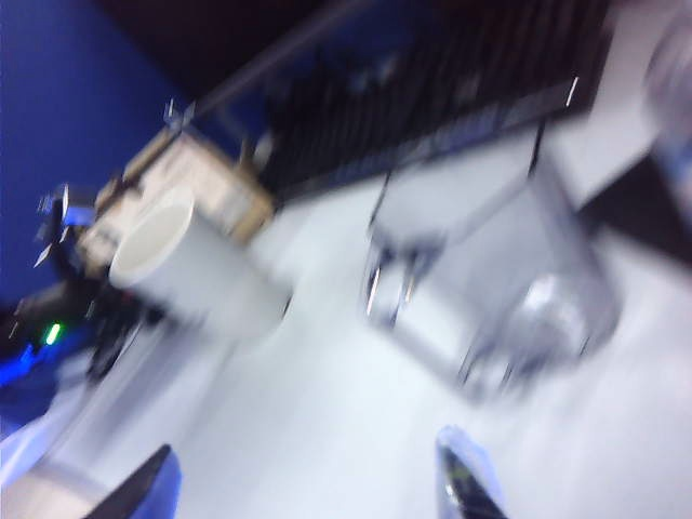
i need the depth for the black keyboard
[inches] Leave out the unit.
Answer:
15.2
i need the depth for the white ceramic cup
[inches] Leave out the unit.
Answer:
14.1
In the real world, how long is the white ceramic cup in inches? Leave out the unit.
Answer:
5.3
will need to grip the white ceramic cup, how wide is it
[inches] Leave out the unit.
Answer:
3.0
